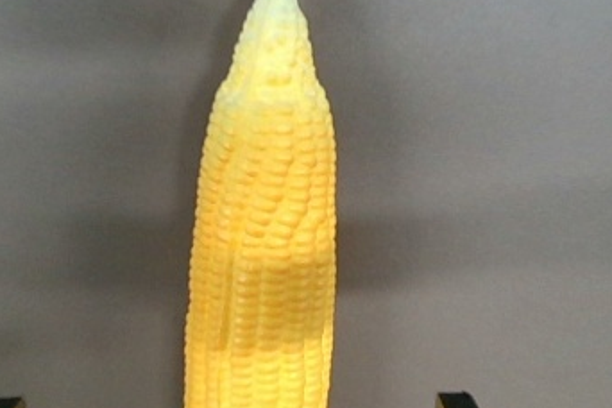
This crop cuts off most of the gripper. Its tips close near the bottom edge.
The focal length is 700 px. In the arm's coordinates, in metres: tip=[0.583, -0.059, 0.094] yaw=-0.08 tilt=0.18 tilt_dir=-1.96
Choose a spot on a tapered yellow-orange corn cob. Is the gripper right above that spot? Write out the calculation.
Tapered yellow-orange corn cob: pixel (262, 278)
Where the gripper would land: (252, 294)
Offset right in the picture ≈ 0.004 m
Offset up in the picture ≈ 0.005 m
Picture right, in the arm's axes = (cos(yaw), sin(yaw)) = (cos(-0.08), sin(-0.08)) = (0.997, -0.080)
Picture up, in the arm's axes = (-sin(yaw), cos(yaw)) = (0.080, 0.997)
Move = offset right × picture right + offset up × picture up = 0.004 × (0.997, -0.080) + 0.005 × (0.080, 0.997) = (0.004, 0.005) m
New position = tip + move = (0.583, -0.059) + (0.004, 0.005) = (0.587, -0.054) m
Length of the move = √(0.004² + 0.005²) = 0.006 m
Lined up (within 0.02 m)? 0.006 < 0.02, so yes
